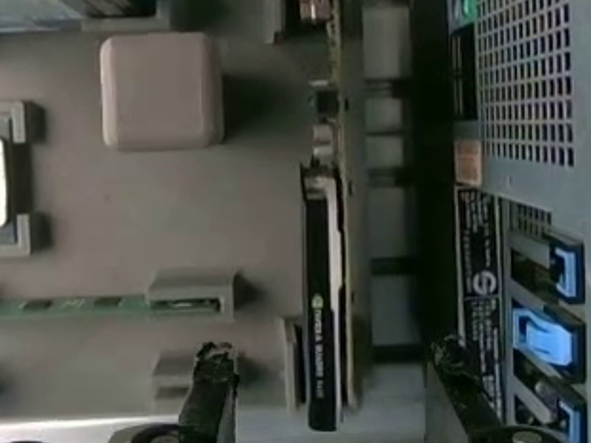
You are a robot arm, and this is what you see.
Check whether the distance from the camera to the case wall seen at column 548, row 31 exceeds 8.3 centimetres. Return JSON.
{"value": true}
The gpu seen at column 329, row 231 vs the point at column 14, row 196, which is nearer the lens? Return JSON.
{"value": "gpu seen at column 329, row 231"}
For this image, determine the depth of the point at column 73, row 364. Measure in centimetres. Roughly is fine. Return JSON.
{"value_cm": 33}
Depth to the point at column 95, row 189, please. Measure in centimetres. Roughly is fine. Return JSON.
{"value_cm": 32}
What's the camera's distance to the point at column 236, row 208 in centimetres? Roughly is fine. Return JSON.
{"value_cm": 32}
